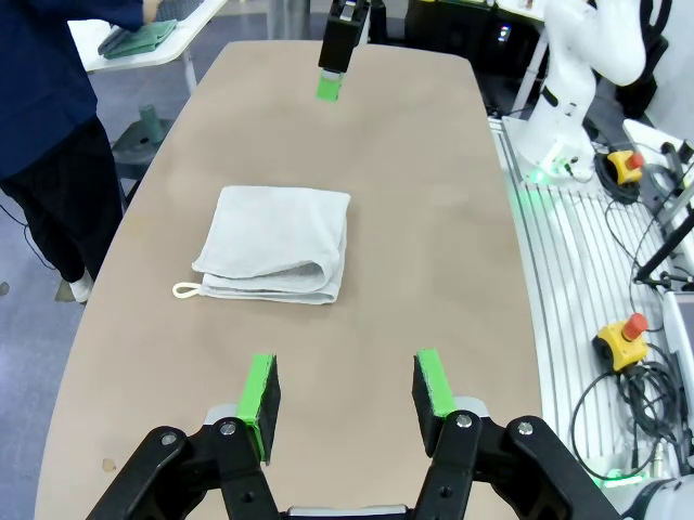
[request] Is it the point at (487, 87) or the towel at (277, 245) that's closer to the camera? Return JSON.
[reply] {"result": "towel at (277, 245)"}
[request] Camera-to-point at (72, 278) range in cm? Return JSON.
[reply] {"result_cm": 124.7}
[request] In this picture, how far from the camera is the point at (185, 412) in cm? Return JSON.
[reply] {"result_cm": 39.7}
